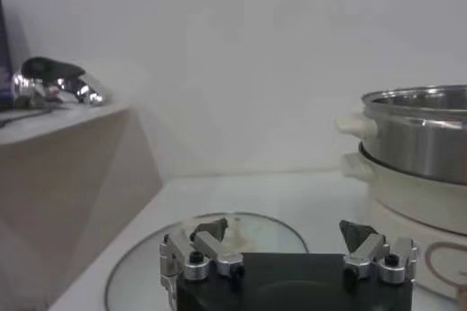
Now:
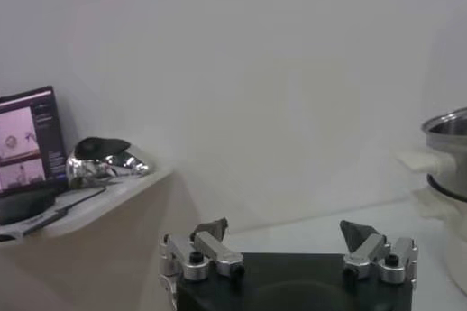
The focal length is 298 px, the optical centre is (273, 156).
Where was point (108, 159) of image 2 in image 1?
[60, 83]
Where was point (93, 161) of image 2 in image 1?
[42, 83]
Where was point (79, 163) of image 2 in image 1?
[27, 83]
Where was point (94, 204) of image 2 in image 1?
[36, 122]
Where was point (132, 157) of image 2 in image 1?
[86, 85]
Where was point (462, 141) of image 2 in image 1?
[391, 109]
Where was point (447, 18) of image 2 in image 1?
[419, 0]
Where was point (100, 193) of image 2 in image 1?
[45, 113]
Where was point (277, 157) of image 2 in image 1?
[236, 109]
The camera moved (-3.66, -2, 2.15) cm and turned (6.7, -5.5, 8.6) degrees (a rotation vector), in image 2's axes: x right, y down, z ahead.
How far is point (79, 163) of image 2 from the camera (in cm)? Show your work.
Same point in image 1: (27, 83)
Lens distortion: small
Corrected for the turn = (27, 83) rotated by (-6.7, 5.5, -8.6) degrees = (70, 155)
Parallax in x = 70 - 79 = -9 px, too small to triangulate
Depth by eye ≈ 62.5 cm
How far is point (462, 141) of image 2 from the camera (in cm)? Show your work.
Same point in image 1: (391, 109)
Lens distortion: small
Corrected for the turn = (391, 109) rotated by (-6.7, 5.5, -8.6) degrees = (417, 123)
Parallax in x = 417 - 462 = -45 px
Pixels from centre = 417 - 273 = 144 px
Depth = (focal length · move right - pixels from centre · move ahead) / parallax = (298 · (-3.66) - 144 · 2.15) / (-45) = (-1090.68 - 309.6) / (-45) = -1400.28 / (-45) = 31.1 cm
